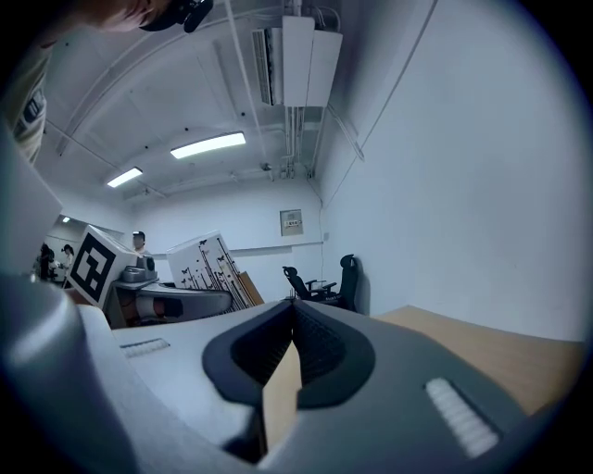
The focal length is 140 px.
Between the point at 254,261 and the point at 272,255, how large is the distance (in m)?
0.397

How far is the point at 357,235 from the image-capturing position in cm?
149.0

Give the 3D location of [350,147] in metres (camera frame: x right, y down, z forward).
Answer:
(0.609, -0.939, 1.323)

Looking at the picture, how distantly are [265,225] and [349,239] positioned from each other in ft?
5.672

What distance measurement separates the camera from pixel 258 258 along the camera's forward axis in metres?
2.751

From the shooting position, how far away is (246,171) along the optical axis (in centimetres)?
260.4

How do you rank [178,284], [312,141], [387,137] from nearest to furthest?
[178,284] → [387,137] → [312,141]

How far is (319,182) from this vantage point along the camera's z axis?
287.4 centimetres

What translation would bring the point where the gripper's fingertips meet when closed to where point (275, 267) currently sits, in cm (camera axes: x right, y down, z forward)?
(-37.7, 61.8, 262.8)

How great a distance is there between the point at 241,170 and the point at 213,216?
3.795ft

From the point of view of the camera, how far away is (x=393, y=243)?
2.988ft

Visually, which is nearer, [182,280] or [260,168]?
[182,280]

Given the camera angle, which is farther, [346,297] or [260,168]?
[260,168]

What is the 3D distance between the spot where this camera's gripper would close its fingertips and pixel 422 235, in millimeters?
913

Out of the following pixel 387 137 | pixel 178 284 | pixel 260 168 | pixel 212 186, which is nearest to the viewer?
pixel 178 284

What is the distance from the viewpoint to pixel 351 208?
1.564 metres

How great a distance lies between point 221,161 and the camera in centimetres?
248.1

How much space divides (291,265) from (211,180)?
100.52 inches

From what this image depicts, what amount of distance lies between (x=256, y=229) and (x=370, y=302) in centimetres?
234.1

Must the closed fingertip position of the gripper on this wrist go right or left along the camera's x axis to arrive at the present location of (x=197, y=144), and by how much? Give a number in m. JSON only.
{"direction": "left", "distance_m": 1.313}

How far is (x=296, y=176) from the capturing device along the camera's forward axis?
299.4 cm

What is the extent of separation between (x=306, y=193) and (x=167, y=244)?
354.5cm

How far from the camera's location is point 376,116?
0.802m

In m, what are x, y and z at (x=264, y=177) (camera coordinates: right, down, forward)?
(-0.677, -1.263, 2.960)

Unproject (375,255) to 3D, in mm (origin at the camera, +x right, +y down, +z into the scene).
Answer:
(731, 202, 1151)

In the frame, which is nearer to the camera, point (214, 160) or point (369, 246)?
point (369, 246)

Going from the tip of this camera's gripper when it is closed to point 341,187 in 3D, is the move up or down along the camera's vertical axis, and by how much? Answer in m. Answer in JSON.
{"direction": "up", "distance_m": 0.679}
